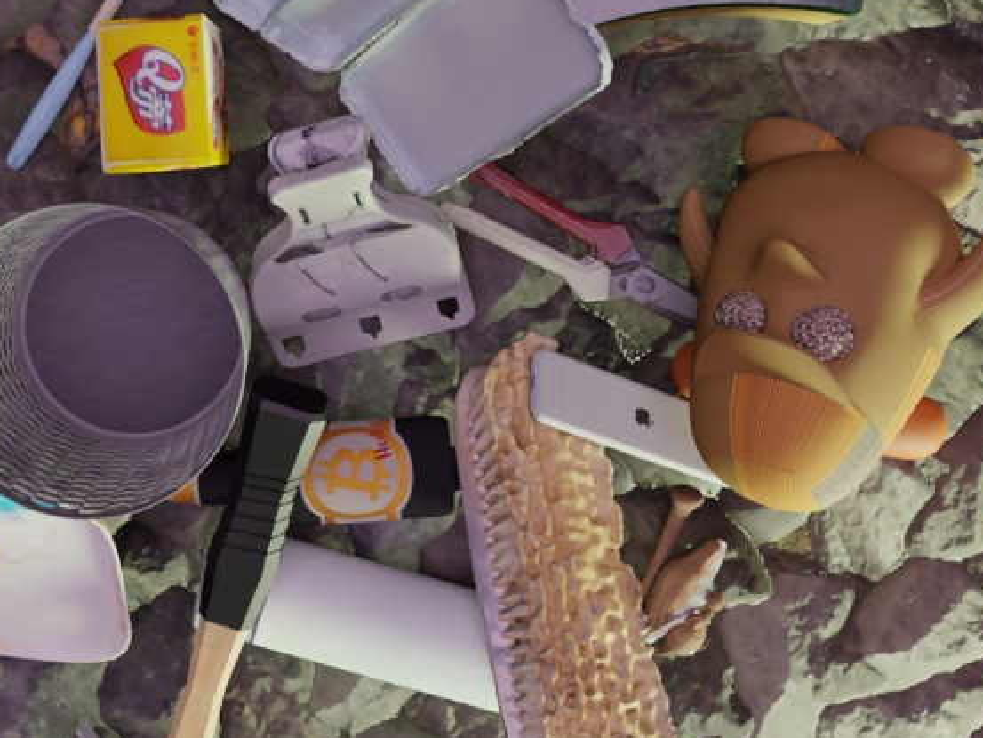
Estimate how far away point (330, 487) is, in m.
0.925
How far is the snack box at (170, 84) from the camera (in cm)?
92.0
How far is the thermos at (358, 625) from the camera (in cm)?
95.7
